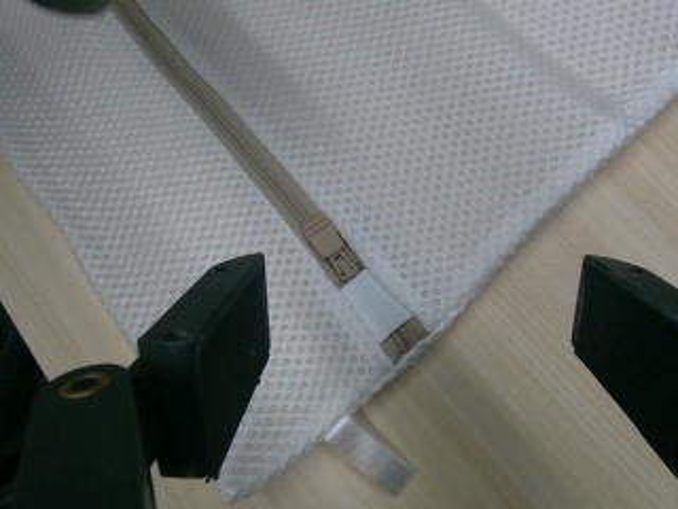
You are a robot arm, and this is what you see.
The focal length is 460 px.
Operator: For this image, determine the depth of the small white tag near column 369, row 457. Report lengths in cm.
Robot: ~15.7 centimeters
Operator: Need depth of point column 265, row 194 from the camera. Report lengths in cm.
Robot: ~18.6 centimeters
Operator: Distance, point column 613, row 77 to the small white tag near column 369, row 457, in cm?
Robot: ~17.1 centimeters
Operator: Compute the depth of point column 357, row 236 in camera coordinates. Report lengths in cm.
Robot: ~17.5 centimeters
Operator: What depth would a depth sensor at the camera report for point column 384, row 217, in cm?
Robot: ~17.5 centimeters
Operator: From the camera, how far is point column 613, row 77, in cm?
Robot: ~17.2 centimeters
